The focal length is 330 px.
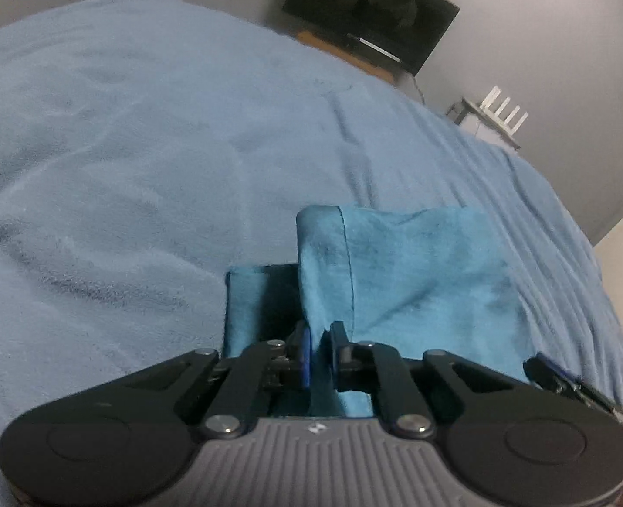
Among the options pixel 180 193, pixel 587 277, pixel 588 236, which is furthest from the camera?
pixel 588 236

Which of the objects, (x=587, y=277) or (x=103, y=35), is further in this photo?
(x=587, y=277)

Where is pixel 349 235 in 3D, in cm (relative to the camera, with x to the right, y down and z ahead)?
(2.2, -1.0, 18.4)

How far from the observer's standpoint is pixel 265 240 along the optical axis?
0.28 m

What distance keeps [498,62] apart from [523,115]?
0.36 m

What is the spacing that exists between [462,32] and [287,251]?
5.839ft

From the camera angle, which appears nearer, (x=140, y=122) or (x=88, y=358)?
(x=88, y=358)

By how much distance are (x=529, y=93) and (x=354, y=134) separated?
168.9cm

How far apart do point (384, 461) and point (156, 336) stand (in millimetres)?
163

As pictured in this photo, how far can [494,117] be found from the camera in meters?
1.54

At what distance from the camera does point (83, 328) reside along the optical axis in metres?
0.15

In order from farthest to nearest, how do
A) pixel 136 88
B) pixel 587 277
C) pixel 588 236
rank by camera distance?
pixel 588 236
pixel 587 277
pixel 136 88

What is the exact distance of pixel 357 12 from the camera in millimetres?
1266

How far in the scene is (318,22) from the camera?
4.405 feet

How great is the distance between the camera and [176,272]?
211 mm

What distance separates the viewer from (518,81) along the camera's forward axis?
1391 mm

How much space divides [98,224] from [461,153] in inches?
29.72

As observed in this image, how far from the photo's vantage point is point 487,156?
784 mm

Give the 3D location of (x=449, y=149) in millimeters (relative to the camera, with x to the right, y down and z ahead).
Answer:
(320, -240, 677)

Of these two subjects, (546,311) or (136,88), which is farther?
(546,311)

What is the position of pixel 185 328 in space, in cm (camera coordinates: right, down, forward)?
(-7.9, 4.7, 18.7)

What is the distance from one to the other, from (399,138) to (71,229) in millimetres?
553

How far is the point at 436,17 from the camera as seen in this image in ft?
3.93
